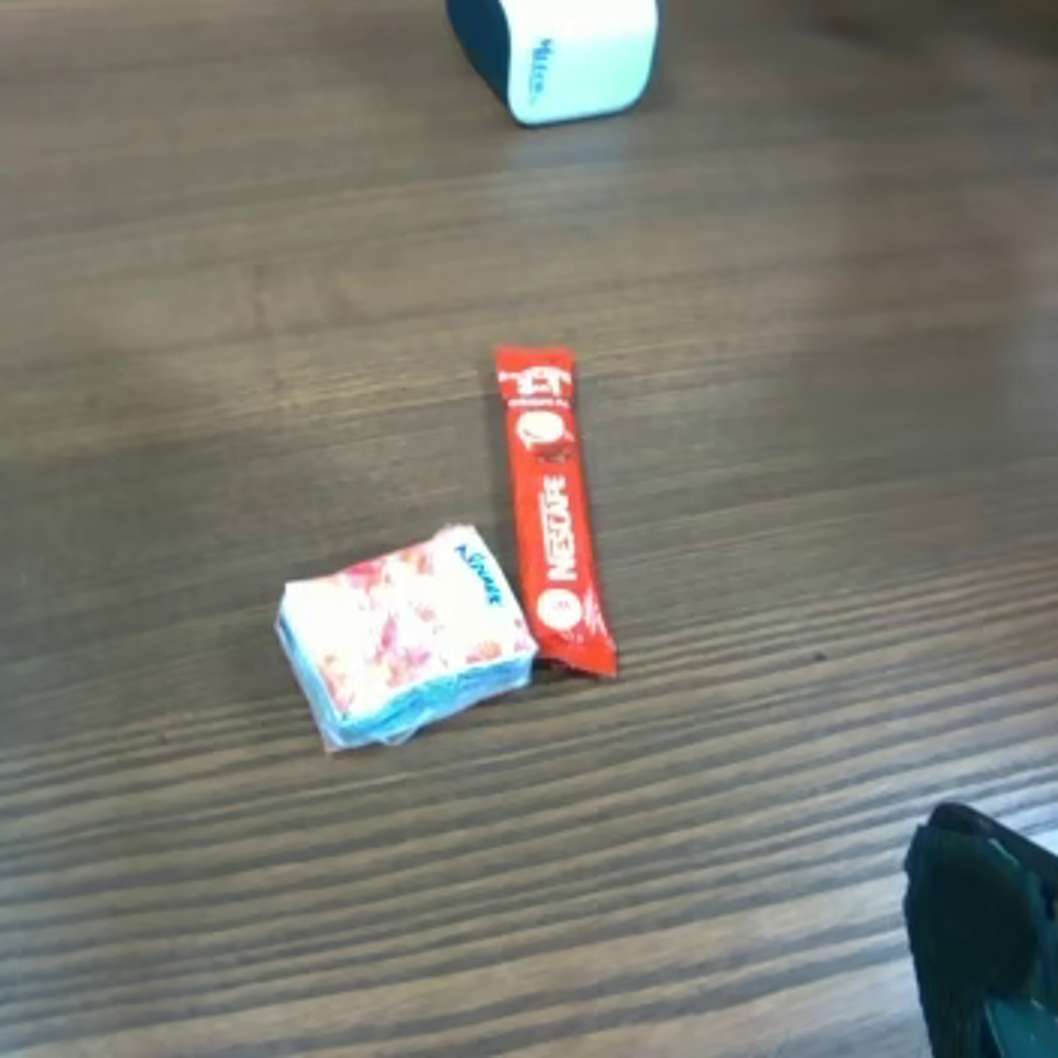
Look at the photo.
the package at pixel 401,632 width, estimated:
71 mm
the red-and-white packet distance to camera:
407 mm
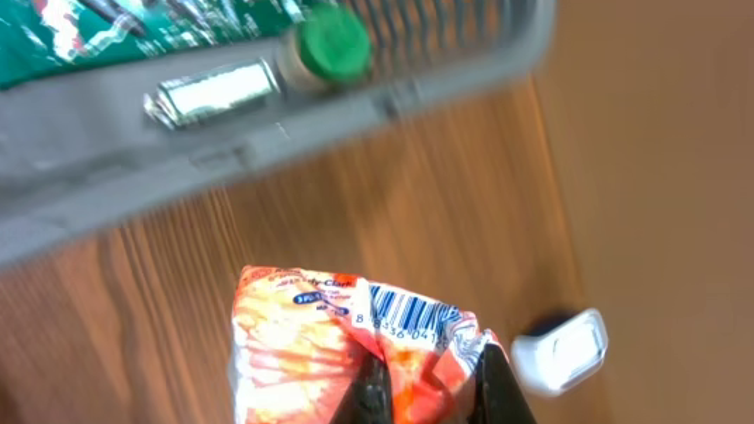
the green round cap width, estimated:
66 mm
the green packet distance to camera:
360 mm
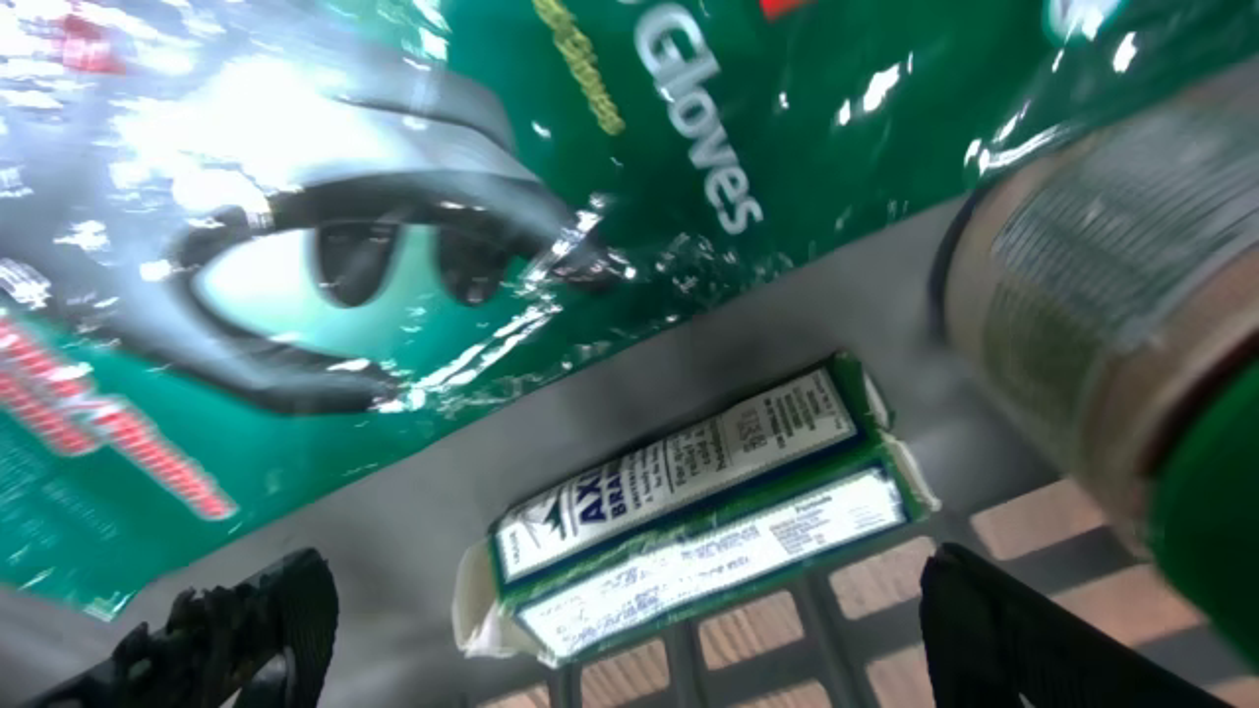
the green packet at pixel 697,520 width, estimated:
39 mm
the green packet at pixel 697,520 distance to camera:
128 mm
